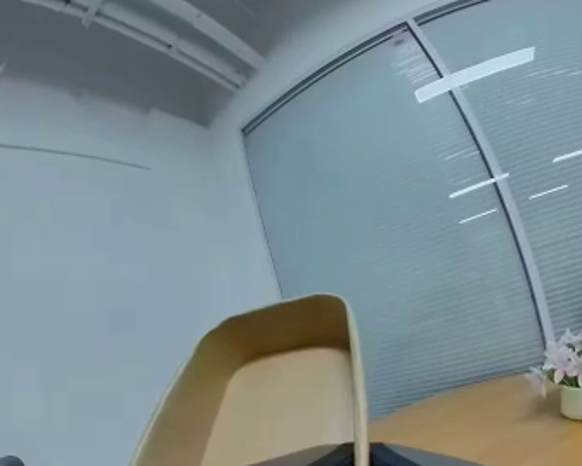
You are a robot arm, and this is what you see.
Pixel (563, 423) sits 232 millimeters from the camera.
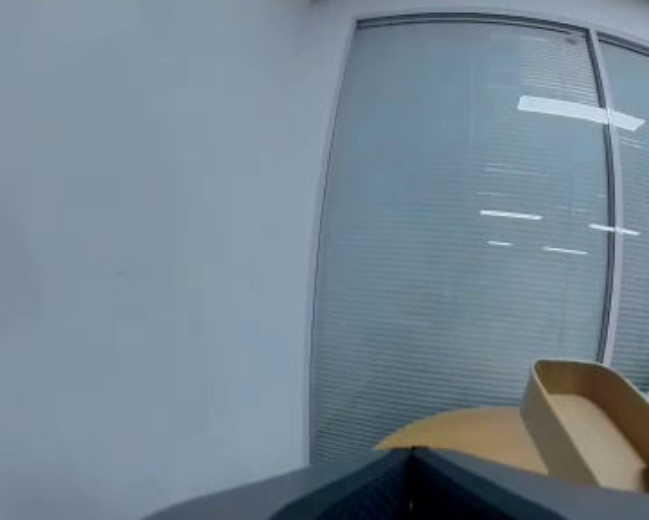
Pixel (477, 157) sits 814 millimeters from the camera.
